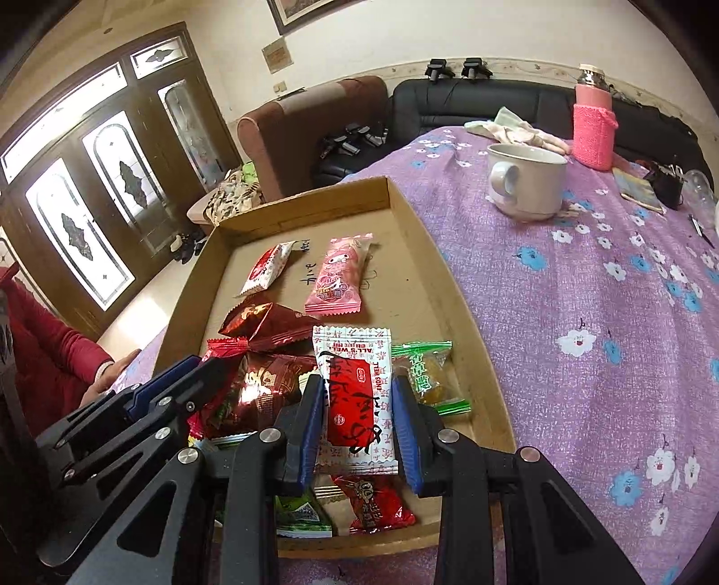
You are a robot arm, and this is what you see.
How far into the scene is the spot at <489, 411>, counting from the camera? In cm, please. The camera is 11.1 centimeters from the spot at <489, 411>.
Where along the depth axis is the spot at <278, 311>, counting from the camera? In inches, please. That's 6.9 inches.
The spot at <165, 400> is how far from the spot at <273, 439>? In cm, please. About 6.6 centimeters apart.
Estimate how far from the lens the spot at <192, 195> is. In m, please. It's roughly 2.448 meters from the lens.
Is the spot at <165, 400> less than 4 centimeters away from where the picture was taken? No.
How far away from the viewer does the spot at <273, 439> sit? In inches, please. It's 3.0 inches away.
